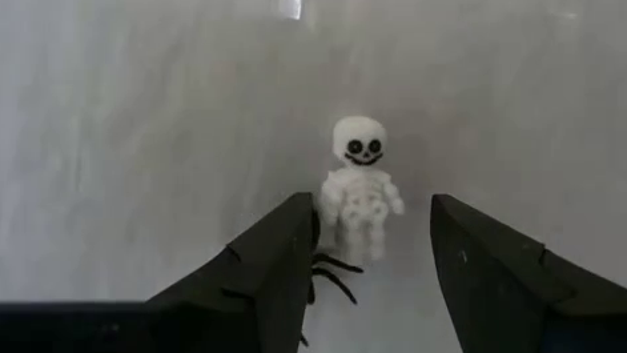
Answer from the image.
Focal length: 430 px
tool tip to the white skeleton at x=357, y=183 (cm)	1.0
